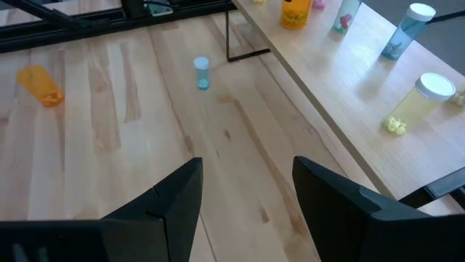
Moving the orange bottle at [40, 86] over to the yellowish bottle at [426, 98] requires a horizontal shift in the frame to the right.
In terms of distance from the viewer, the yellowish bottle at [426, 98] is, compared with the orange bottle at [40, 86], closer.
